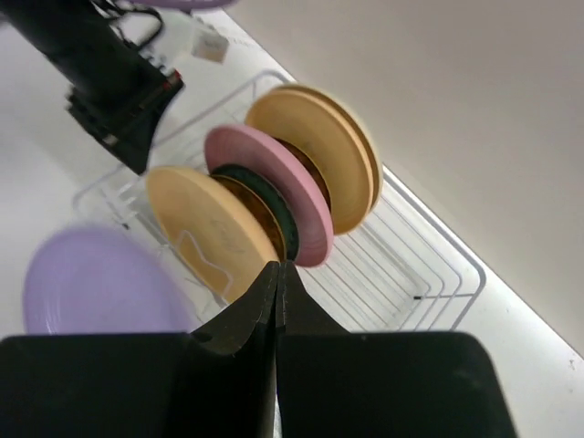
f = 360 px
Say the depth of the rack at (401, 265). about 55.8 centimetres
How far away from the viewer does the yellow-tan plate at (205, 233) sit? about 38.2 centimetres
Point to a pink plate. (306, 214)
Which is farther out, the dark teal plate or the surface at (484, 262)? the surface at (484, 262)
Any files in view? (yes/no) no
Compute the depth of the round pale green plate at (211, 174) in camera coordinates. not in frame
